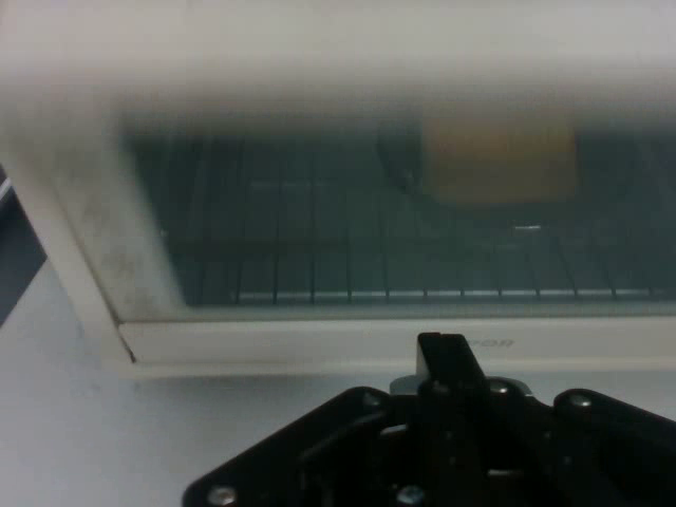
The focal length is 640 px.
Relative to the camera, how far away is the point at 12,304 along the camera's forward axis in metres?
0.45

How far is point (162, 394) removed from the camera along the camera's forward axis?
395 mm

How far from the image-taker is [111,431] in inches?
15.03

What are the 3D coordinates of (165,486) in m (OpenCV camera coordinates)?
(-0.097, 0.130, 0.359)

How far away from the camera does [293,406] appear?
391 millimetres

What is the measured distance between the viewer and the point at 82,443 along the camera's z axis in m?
0.38

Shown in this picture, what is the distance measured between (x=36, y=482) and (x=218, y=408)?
0.11 m

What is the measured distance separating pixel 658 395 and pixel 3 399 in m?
0.40

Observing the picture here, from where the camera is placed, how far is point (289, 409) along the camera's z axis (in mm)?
390

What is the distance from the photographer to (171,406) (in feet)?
1.28

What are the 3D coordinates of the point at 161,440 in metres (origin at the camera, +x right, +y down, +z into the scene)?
(-0.104, 0.111, 0.378)

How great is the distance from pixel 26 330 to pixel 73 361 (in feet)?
0.15

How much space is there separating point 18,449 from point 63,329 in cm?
8.5

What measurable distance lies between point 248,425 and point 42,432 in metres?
0.12

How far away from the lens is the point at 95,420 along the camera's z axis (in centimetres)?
38.6

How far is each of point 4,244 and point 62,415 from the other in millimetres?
171

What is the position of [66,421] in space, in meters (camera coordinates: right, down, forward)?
(-0.163, 0.102, 0.386)

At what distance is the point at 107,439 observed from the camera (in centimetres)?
37.8
